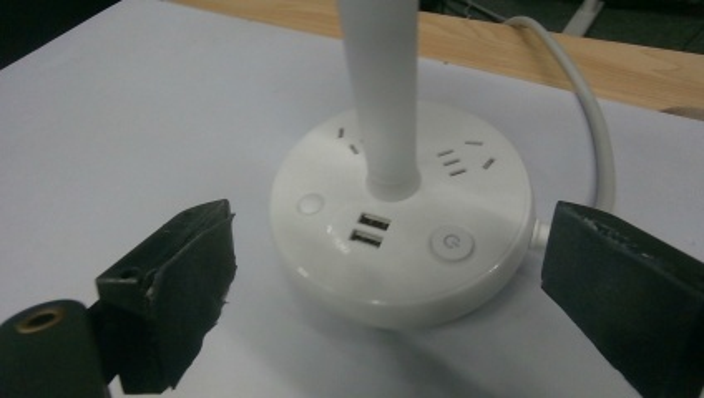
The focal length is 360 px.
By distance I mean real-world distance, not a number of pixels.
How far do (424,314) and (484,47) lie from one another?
0.253m

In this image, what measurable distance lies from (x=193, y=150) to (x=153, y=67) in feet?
0.431

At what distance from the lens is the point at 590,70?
0.868 ft

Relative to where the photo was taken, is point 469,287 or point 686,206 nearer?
point 469,287

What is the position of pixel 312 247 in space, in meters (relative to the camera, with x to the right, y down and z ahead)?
(-0.016, 0.020, 0.148)

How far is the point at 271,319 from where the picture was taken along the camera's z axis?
16.2 centimetres

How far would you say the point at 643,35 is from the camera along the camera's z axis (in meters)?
1.368

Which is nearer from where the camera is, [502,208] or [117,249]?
[502,208]

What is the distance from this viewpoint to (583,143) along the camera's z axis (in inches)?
7.72

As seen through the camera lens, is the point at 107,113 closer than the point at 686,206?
No

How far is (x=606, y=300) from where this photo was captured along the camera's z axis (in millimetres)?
73

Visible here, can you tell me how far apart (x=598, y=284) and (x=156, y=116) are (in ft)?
0.951

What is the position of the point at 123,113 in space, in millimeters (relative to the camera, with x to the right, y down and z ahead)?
(-177, -66, 279)

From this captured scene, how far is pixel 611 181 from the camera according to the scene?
172mm

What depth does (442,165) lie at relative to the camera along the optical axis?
0.162 m

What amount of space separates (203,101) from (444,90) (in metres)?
0.177

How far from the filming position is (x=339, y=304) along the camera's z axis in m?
0.138

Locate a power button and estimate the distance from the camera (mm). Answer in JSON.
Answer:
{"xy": [450, 244], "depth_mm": 138}
